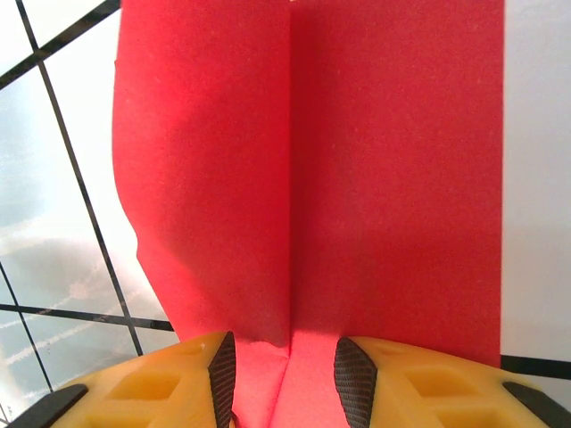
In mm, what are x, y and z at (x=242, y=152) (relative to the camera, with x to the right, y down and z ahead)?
(-10, -16, 86)

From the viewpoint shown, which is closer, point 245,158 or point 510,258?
point 510,258

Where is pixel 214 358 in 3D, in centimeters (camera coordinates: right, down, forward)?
(-1.5, 3.0, 7.4)

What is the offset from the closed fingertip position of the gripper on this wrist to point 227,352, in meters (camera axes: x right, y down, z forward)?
(-0.016, -0.002, -0.008)

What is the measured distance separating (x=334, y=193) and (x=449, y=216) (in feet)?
0.079

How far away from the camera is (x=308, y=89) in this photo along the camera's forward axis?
75 millimetres

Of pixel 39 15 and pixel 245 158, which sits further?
pixel 39 15

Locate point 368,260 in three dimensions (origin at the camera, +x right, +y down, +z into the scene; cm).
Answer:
(1.9, 1.0, 8.0)

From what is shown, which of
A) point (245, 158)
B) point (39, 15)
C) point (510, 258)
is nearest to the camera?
point (510, 258)

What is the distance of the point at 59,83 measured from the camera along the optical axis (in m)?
0.117

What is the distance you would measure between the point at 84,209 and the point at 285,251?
0.284ft

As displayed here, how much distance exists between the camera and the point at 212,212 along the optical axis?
0.094 metres

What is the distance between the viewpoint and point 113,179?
0.384ft

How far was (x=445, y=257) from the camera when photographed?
0.234 feet

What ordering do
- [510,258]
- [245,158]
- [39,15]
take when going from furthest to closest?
[39,15] > [245,158] > [510,258]

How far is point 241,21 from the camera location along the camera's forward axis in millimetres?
76

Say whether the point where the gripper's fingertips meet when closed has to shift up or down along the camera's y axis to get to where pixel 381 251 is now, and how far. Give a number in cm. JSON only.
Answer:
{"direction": "up", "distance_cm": 2.7}

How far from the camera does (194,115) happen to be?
0.088 meters

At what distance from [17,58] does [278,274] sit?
122mm

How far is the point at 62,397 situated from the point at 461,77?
0.089m

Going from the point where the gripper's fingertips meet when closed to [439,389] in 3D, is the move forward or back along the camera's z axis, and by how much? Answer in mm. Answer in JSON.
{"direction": "back", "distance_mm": 22}

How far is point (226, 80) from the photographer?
82 mm

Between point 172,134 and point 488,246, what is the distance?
79mm

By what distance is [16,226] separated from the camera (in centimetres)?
16.3

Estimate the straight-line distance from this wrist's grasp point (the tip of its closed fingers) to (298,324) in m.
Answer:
0.006

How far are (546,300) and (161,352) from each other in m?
0.078

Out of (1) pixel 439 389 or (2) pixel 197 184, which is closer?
(1) pixel 439 389
